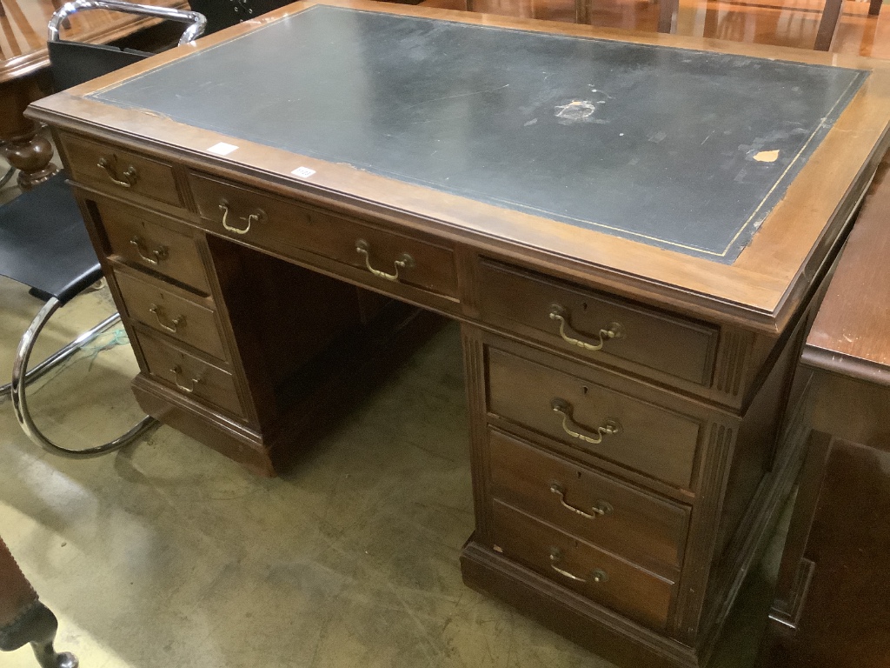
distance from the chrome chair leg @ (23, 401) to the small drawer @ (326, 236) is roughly 99.8cm
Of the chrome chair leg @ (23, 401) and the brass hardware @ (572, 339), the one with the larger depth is the chrome chair leg.
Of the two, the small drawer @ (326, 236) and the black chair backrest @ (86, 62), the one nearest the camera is the small drawer.
